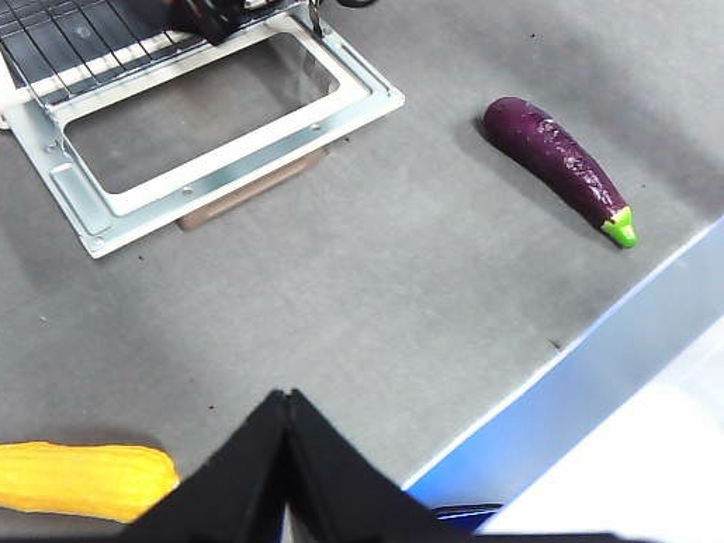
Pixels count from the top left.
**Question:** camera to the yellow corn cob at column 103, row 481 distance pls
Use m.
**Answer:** The yellow corn cob at column 103, row 481 sits about 0.390 m away.

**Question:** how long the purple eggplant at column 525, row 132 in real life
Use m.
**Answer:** It comes to about 0.154 m.

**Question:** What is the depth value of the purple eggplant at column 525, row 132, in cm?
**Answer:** Roughly 55.9 cm.

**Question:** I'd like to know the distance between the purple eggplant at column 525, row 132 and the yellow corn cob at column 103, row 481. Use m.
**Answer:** Around 0.441 m.

